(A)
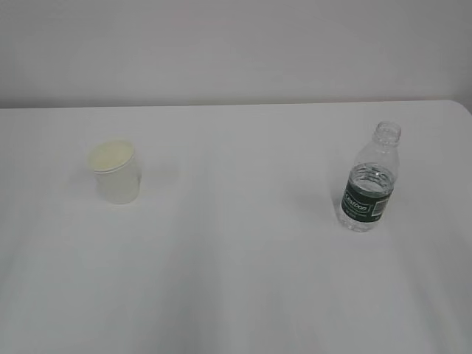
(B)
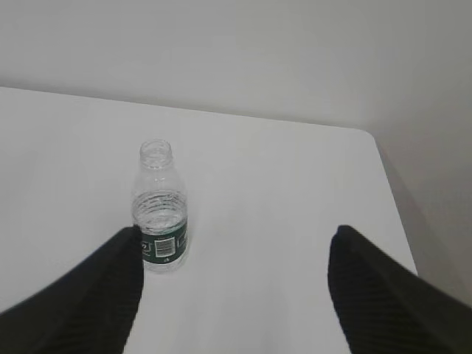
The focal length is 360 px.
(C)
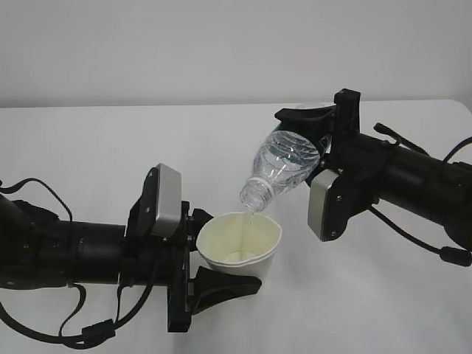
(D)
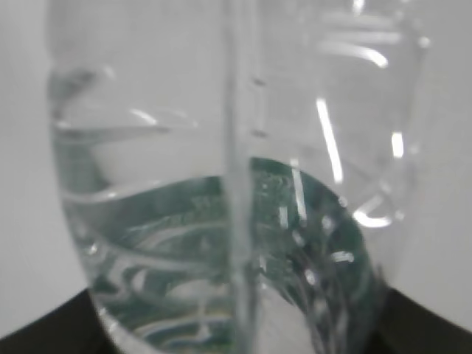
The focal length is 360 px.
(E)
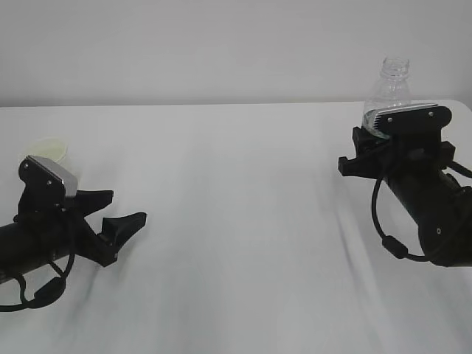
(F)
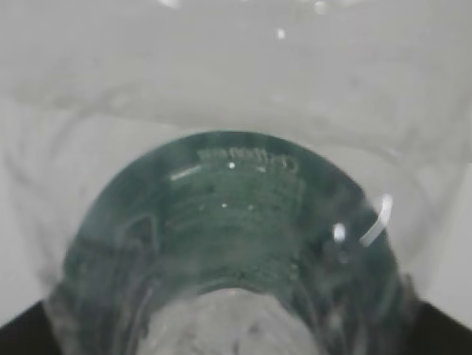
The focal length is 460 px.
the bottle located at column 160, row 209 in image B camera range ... 36.9 cm
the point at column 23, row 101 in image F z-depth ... 38.1 cm
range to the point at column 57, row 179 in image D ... 31.8 cm
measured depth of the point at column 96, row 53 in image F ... 36.9 cm
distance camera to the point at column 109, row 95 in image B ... 73.1 cm
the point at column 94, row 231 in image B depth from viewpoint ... 47.3 cm
